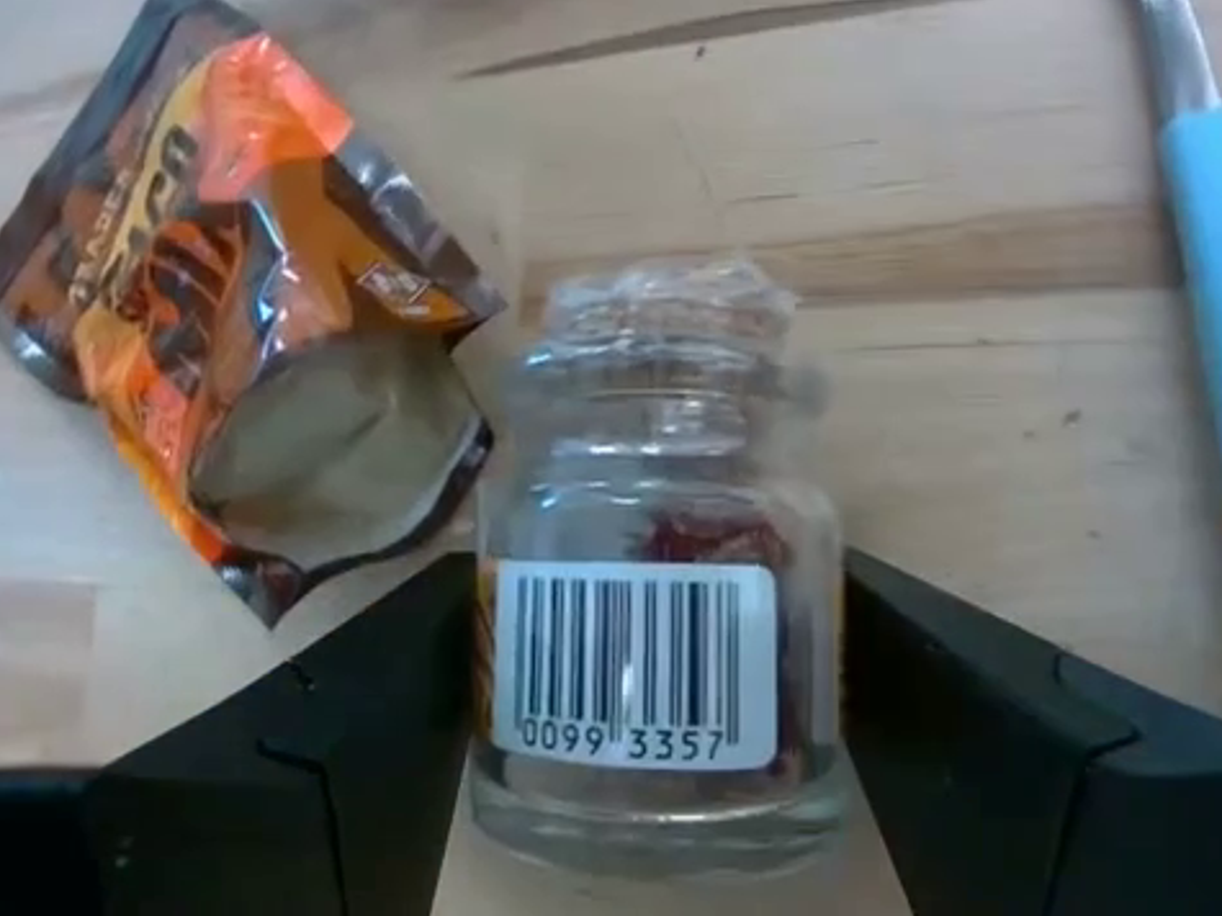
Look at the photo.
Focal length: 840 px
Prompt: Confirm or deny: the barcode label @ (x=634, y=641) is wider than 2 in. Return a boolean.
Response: False

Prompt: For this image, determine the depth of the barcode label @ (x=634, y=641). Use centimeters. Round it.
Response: I'd say 7 cm.

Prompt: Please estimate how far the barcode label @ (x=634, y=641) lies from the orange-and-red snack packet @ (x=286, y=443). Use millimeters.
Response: Around 53 mm.

